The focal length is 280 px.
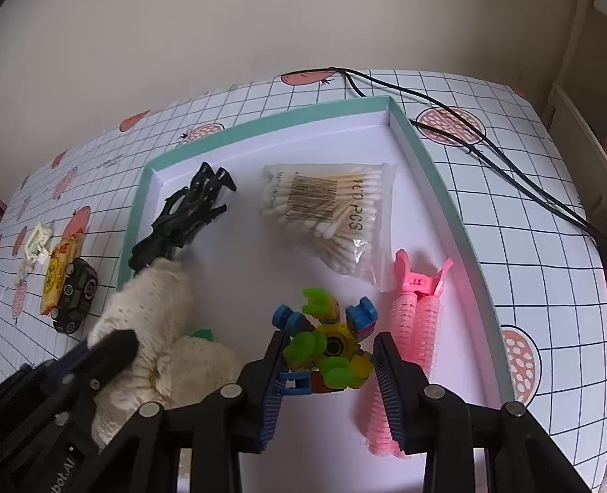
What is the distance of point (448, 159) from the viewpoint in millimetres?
197

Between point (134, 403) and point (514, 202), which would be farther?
point (514, 202)

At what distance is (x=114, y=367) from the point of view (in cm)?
10.0

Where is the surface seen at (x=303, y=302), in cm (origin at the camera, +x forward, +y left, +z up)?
(16.3, 0.0, -3.3)

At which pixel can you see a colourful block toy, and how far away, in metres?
(327, 346), 0.100 metres

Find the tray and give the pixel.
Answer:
(432, 159)

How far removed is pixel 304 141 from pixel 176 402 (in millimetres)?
210

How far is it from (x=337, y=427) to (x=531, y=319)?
0.136 m

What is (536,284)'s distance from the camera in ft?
0.449

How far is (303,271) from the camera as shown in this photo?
0.173 m

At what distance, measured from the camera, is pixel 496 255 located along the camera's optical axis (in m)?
0.153

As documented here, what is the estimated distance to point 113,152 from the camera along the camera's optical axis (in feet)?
1.083

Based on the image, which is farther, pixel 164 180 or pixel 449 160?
pixel 164 180

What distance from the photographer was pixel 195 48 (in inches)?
11.65

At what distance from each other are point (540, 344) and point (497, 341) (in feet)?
0.178

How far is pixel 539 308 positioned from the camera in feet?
0.424

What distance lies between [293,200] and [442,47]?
0.993 feet

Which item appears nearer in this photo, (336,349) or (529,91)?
(336,349)

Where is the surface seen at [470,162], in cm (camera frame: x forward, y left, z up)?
(19.1, -13.3, 7.0)

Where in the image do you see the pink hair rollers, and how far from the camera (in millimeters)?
[407, 332], 123 millimeters
